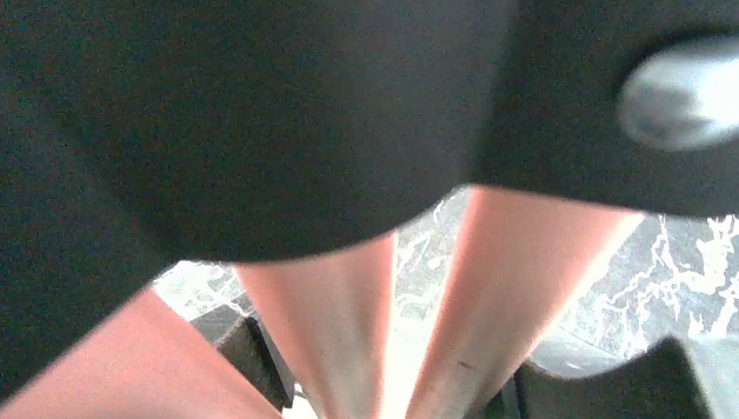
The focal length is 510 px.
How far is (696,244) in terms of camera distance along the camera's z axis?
37.1 centimetres

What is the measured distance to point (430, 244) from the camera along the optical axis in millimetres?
362

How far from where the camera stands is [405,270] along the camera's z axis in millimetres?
353

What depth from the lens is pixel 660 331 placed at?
1.113 feet

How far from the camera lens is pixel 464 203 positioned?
37.9 cm

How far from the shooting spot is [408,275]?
1.154ft

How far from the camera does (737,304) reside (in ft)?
1.151

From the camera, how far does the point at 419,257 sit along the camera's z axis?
1.171ft

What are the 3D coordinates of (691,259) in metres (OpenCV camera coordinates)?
(0.242, 0.038, 0.366)

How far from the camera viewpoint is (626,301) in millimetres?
348
